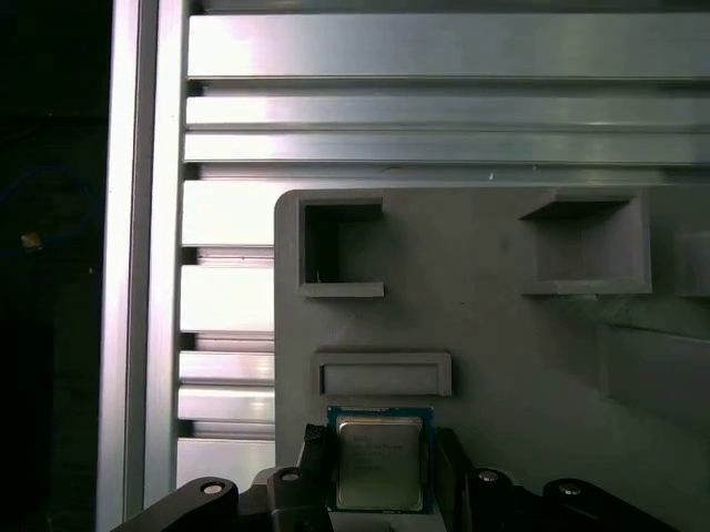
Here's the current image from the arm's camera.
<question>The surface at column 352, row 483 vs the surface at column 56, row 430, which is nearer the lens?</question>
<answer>It's the surface at column 352, row 483.</answer>
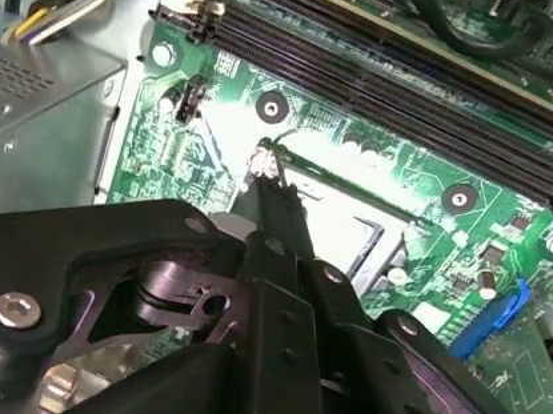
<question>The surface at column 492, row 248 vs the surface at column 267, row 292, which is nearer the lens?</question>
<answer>It's the surface at column 267, row 292.</answer>
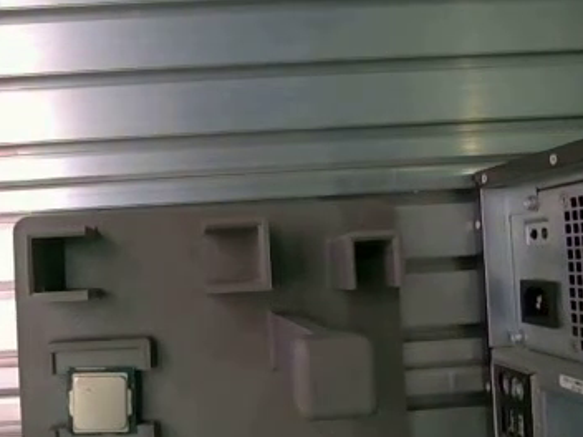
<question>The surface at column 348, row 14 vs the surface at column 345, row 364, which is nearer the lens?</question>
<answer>It's the surface at column 345, row 364.</answer>
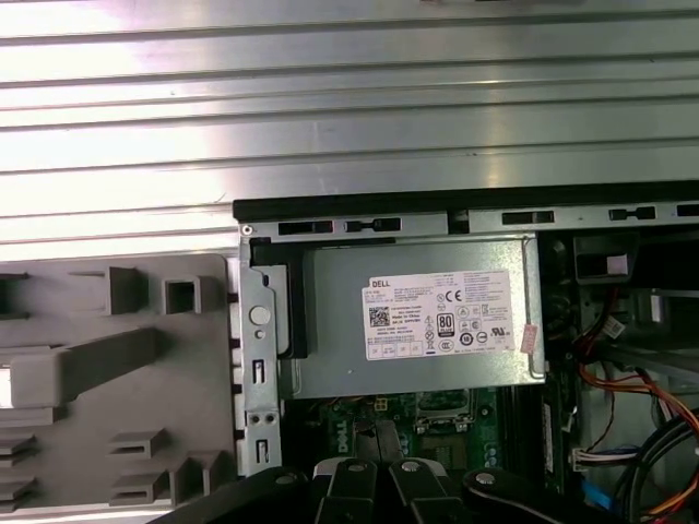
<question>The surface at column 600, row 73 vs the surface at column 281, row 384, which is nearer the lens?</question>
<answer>It's the surface at column 281, row 384.</answer>
